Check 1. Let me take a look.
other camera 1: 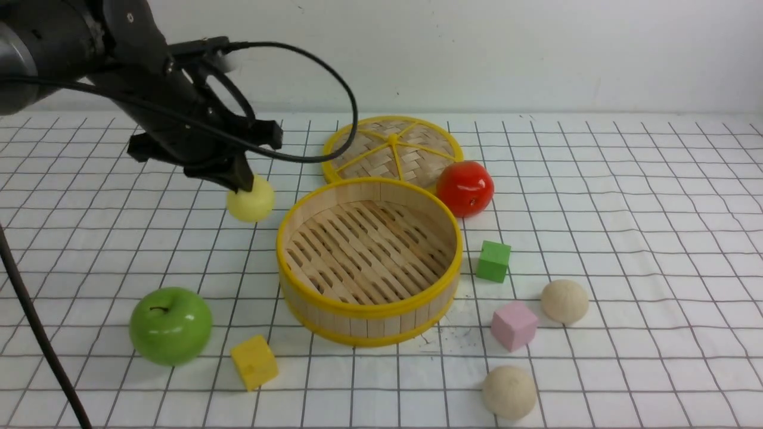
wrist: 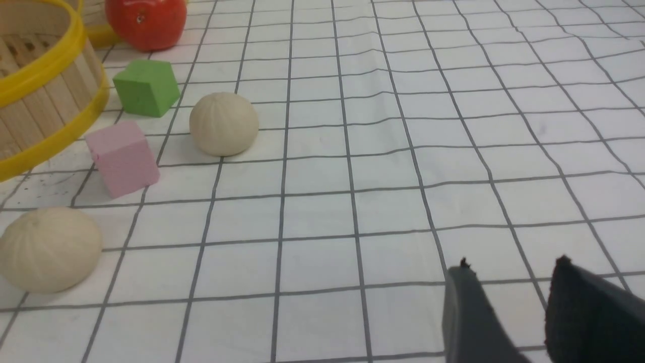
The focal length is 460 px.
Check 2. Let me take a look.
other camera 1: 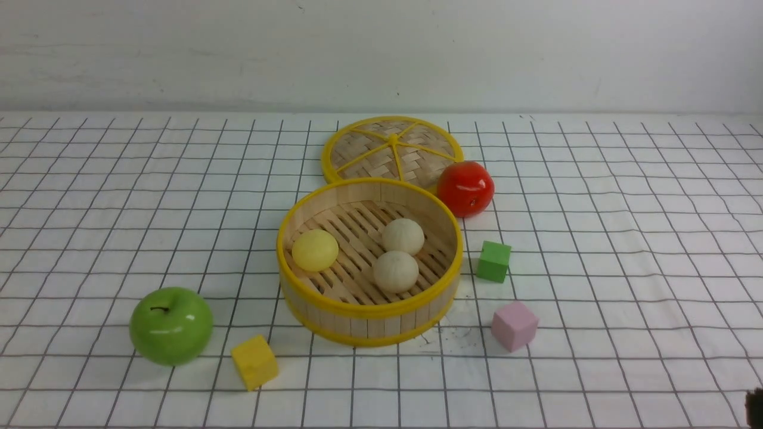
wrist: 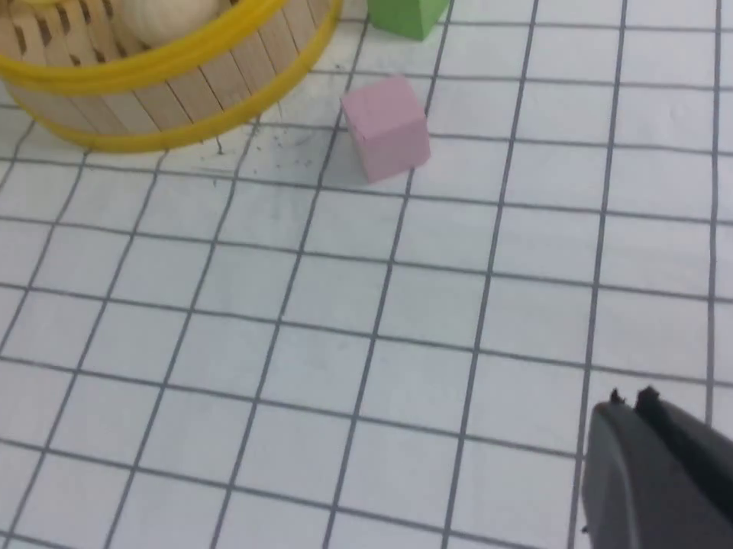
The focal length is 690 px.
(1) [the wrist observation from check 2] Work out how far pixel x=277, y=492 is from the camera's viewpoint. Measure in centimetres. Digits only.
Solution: 30.1
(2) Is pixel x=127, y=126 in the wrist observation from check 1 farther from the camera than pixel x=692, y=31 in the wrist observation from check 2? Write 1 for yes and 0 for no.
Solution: 0
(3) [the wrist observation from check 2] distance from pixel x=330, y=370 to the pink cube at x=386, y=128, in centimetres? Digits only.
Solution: 11.9
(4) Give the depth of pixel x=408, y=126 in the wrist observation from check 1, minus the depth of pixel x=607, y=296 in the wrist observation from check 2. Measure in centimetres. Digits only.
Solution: 5.1
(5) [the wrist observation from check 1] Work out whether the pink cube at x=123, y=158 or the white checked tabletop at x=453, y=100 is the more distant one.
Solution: white checked tabletop
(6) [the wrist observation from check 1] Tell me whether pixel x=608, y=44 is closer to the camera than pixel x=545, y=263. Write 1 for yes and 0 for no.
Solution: 0
